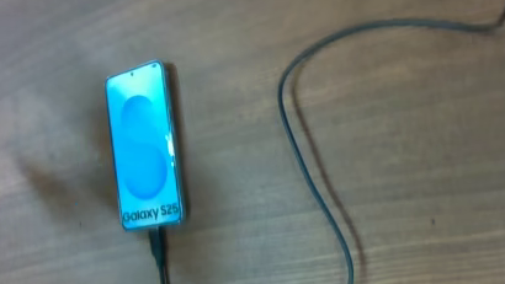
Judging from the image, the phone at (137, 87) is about 14.5 cm long.
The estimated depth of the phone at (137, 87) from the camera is 36.3 cm.
